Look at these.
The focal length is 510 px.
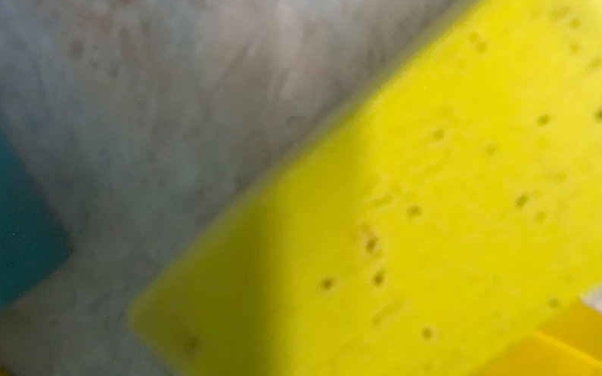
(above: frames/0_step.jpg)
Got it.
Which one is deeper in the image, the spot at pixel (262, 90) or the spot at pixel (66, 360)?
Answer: spot at pixel (66, 360)
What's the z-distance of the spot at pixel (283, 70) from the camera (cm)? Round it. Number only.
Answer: 8
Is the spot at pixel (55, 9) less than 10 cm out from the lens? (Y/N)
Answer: Y
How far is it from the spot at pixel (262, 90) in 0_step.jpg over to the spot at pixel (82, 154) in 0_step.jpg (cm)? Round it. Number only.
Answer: 3
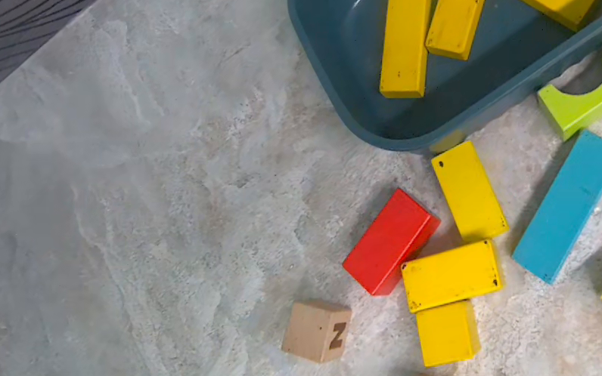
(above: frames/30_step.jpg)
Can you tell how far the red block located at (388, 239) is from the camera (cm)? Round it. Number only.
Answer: 32
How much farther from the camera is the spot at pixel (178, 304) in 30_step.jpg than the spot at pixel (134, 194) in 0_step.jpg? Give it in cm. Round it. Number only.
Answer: 33
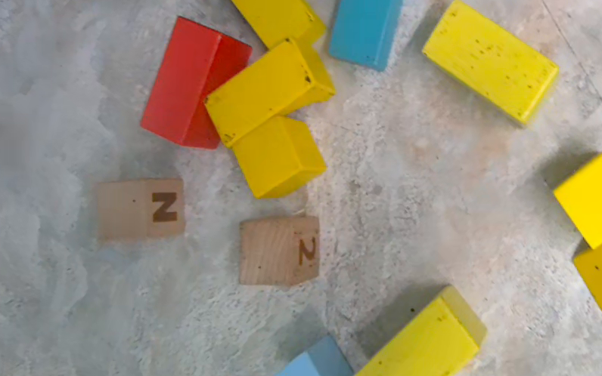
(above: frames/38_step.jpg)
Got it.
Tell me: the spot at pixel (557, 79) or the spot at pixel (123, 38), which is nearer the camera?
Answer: spot at pixel (557, 79)
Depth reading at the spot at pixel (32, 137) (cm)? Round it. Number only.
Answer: 37
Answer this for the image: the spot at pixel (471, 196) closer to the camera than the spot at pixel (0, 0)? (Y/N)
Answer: Y
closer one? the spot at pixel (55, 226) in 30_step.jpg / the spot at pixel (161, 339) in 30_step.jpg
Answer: spot at pixel (161, 339) in 30_step.jpg
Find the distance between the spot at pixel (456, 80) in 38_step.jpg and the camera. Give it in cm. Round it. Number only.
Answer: 23
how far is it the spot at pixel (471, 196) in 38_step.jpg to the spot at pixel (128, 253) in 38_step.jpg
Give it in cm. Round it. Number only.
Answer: 20
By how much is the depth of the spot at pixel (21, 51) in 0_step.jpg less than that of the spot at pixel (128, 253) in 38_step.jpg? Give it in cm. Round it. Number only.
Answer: 25
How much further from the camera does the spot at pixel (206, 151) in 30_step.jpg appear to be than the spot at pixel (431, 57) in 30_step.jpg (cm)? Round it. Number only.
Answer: 8
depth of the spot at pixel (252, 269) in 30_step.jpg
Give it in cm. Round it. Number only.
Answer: 39
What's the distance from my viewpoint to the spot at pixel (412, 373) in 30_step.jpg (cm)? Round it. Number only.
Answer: 33
